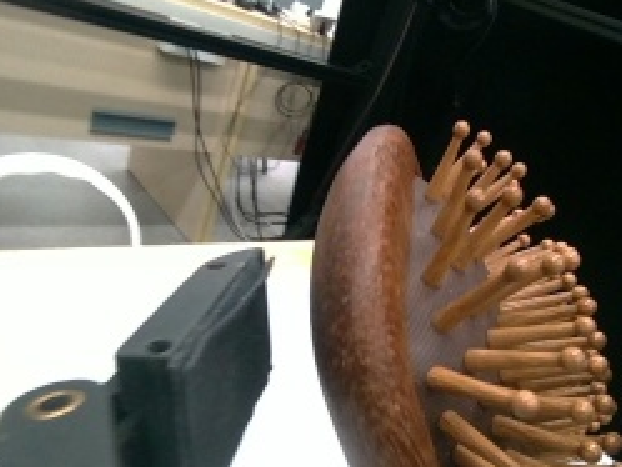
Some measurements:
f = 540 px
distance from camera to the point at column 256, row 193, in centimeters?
Close to 189.4 centimeters.
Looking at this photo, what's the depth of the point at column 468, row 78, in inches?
56.5 inches.
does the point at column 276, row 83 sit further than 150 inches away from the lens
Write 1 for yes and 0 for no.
0
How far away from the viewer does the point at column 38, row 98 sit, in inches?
Roughly 53.9 inches from the viewpoint.
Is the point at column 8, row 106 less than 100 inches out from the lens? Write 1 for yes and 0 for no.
1
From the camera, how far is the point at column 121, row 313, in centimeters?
Approximately 43.7 centimeters.
